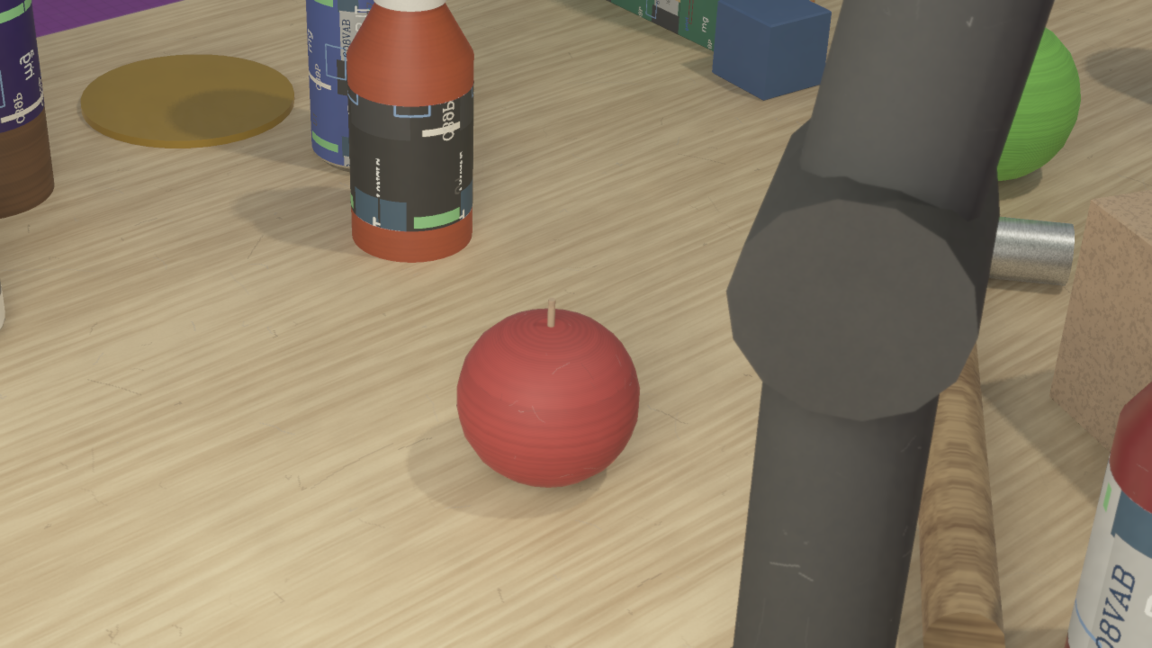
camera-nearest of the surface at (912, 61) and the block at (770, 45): the surface at (912, 61)
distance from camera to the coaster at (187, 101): 34.7 inches
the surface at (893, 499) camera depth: 16.8 inches
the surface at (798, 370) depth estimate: 15.7 inches
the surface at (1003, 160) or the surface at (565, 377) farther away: the surface at (1003, 160)
